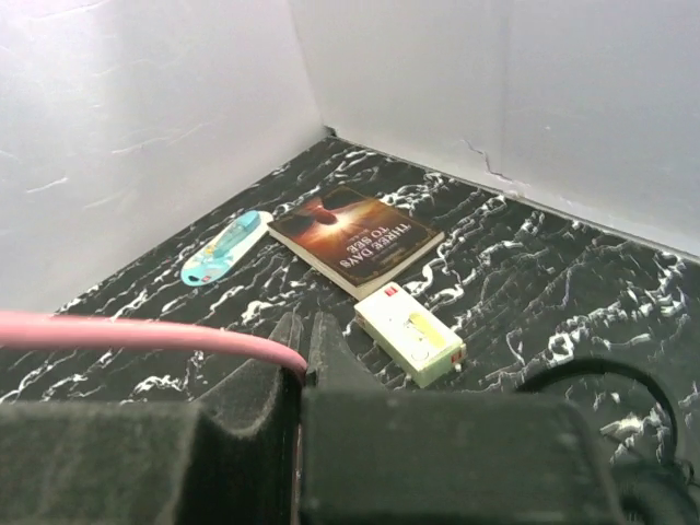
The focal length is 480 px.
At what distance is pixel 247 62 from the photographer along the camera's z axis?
0.79m

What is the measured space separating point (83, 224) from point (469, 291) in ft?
1.91

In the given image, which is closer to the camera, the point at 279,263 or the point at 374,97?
the point at 279,263

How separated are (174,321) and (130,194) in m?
0.26

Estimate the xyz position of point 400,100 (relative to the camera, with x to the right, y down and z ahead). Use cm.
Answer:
(7.8, -25.1, 73.8)

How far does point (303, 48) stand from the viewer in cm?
83.9

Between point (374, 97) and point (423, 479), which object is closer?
point (423, 479)

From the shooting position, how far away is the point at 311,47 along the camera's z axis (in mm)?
826

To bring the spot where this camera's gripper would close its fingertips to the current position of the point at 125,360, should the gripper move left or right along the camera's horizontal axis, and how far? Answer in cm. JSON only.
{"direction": "left", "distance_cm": 26.5}

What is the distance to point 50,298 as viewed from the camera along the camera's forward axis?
0.70 meters

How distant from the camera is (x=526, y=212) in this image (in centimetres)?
61.7

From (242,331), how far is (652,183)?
1.609 ft

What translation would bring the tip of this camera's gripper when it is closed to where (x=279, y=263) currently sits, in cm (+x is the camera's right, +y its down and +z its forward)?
(-8.4, -1.8, 49.9)

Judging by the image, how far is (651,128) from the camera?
0.49 m

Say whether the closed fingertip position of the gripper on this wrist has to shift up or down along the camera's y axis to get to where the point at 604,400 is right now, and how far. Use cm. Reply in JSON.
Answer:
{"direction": "down", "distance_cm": 10.1}

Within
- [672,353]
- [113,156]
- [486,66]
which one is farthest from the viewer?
[113,156]

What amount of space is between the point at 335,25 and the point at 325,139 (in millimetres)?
202

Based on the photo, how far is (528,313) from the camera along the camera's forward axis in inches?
19.66

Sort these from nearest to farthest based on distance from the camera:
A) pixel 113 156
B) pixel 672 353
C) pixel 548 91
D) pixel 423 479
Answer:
pixel 423 479 → pixel 672 353 → pixel 548 91 → pixel 113 156

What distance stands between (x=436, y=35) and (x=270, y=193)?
1.141 feet

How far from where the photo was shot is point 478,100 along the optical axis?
0.63 metres

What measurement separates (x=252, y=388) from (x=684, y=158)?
551 millimetres

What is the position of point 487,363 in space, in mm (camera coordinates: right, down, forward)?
(133, 99, 465)

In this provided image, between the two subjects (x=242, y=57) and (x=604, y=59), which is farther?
(x=242, y=57)

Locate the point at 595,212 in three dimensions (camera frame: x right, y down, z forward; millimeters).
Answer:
(297, -60, 583)

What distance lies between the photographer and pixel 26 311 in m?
0.70

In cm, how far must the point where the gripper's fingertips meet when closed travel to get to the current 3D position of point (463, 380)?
34.5
